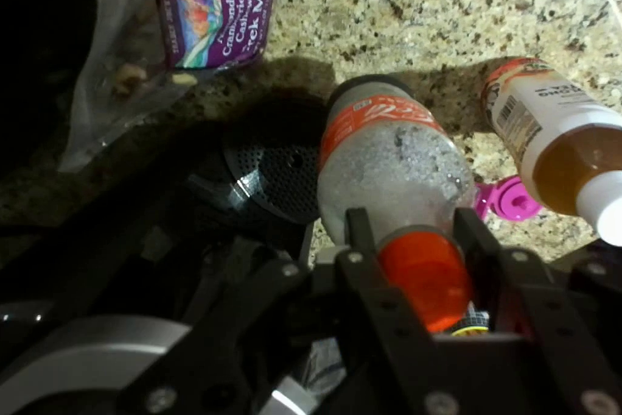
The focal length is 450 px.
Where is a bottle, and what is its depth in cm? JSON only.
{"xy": [572, 141], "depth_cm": 24.5}
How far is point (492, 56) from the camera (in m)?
0.378
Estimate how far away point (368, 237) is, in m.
0.143
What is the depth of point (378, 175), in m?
0.185
